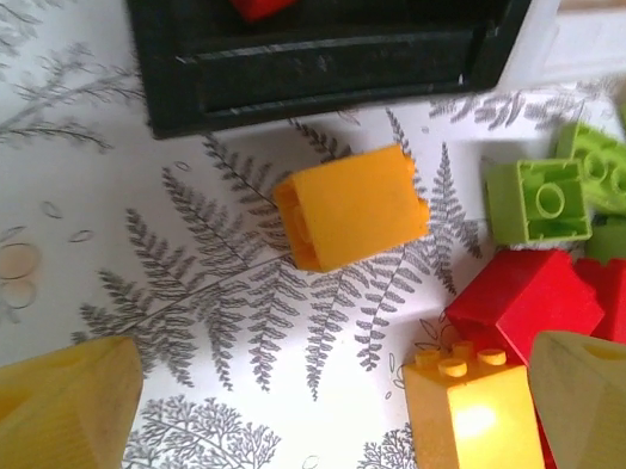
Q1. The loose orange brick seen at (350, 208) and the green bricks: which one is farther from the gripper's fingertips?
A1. the green bricks

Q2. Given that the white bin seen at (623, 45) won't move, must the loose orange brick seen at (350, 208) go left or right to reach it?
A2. right

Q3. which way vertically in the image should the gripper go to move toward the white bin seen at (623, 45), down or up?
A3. up

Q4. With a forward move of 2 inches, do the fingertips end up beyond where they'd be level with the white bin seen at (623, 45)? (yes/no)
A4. no

